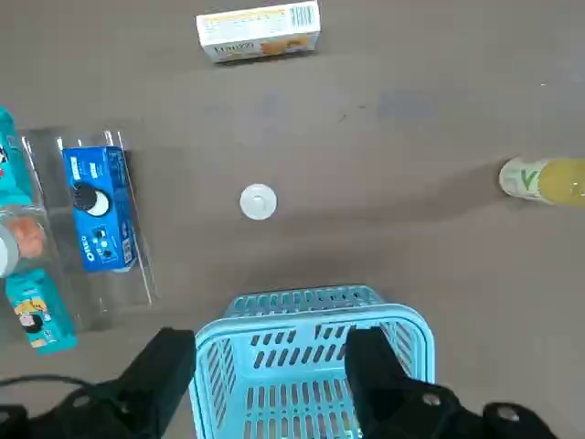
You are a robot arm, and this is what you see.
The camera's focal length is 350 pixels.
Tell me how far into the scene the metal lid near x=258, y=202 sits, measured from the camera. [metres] 0.585 metres
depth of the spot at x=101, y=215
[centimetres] 49.7 centimetres
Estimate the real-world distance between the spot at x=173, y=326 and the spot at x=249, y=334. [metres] 0.244 metres
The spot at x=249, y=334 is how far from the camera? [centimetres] 44.4 centimetres
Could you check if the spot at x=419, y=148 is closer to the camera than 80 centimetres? Yes
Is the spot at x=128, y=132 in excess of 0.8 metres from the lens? No
